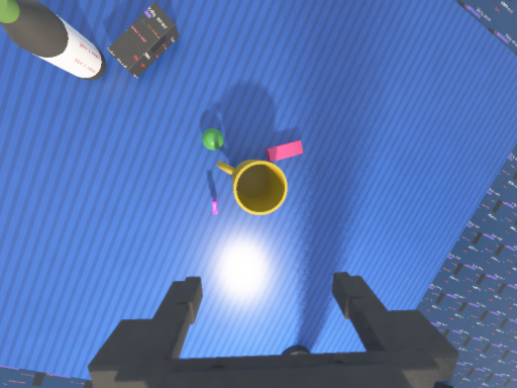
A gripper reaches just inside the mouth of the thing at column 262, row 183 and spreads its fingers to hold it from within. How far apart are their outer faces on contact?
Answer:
79 mm
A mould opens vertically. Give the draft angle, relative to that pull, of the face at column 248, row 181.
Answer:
90 deg
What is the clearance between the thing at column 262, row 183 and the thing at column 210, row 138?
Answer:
27 mm
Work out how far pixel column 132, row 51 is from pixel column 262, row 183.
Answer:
311 mm
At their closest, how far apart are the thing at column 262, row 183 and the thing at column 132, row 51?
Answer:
199 mm
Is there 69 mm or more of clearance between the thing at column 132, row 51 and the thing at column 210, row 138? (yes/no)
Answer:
yes
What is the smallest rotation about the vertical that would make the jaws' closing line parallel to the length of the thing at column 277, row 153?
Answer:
13 deg
